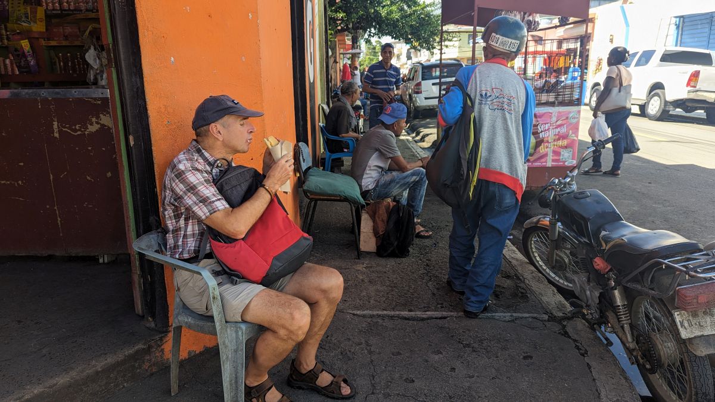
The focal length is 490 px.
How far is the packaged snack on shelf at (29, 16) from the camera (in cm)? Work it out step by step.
Edges: (9, 18), (45, 18)
Physical span ≈ 27.7 cm
Span in pixels = 45 - 9 = 36 px
Distance = focal length * physical span / span in pixels = 490 * 27.7 / 36 = 377.0 cm
